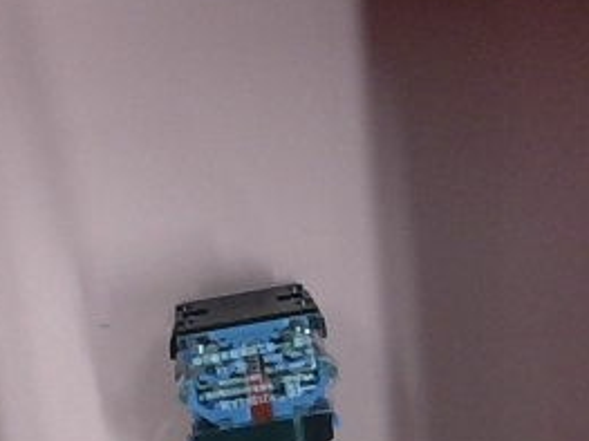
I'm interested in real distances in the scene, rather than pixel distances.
<question>Please give distance of pixel (25, 430) from pixel (61, 348).</question>
<answer>0.9 inches.</answer>
<question>What distance separates pixel (343, 289) from the camera?
A. 16.8 inches B. 10.0 inches</question>
<answer>B. 10.0 inches</answer>
<question>is the camera less than 6.2 inches away from pixel (61, 348)
A. Yes B. No</question>
<answer>B. No</answer>
